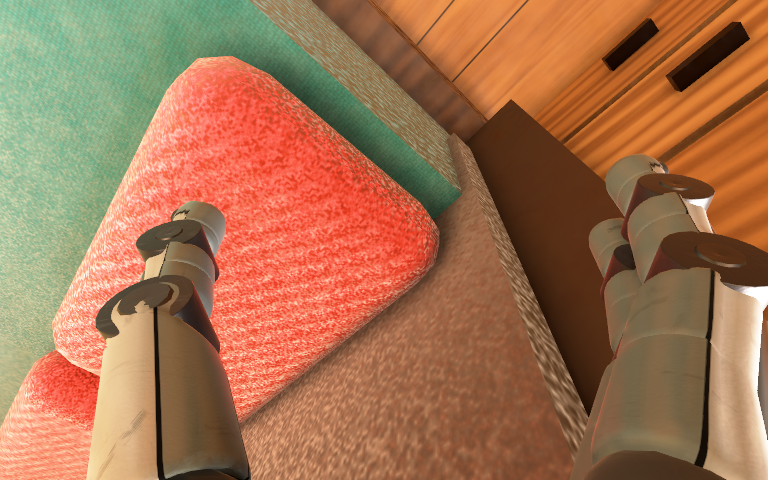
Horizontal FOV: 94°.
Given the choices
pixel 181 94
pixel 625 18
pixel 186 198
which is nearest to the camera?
pixel 181 94

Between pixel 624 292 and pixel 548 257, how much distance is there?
12.70 inches

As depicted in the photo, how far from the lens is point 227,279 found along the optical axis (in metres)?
0.450

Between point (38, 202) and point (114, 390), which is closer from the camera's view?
point (114, 390)

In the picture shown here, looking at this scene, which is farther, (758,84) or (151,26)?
(758,84)

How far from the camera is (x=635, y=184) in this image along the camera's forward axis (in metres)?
0.100

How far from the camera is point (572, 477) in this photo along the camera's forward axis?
0.063 metres

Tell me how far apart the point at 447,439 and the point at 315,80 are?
41.6 cm

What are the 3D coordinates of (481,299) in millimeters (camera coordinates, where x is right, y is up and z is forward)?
(94, -57, 345)

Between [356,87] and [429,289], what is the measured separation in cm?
29.2

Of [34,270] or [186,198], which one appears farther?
[34,270]

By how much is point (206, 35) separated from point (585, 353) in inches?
20.66

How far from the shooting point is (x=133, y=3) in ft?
1.359

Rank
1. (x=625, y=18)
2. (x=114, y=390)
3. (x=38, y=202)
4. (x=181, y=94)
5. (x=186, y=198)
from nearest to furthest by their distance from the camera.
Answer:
(x=114, y=390) < (x=181, y=94) < (x=186, y=198) < (x=38, y=202) < (x=625, y=18)

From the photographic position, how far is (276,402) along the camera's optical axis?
0.599 m

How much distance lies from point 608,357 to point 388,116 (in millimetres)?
395

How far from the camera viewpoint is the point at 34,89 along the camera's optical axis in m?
0.474

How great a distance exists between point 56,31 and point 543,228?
637mm

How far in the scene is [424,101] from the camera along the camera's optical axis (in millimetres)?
776

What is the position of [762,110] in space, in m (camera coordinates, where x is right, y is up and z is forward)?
(0.476, 0.163, 0.450)

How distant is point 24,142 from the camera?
20.32 inches

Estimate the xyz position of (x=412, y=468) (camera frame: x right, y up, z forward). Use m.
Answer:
(0.023, -0.183, 0.286)

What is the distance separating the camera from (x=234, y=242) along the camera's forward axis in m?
0.418
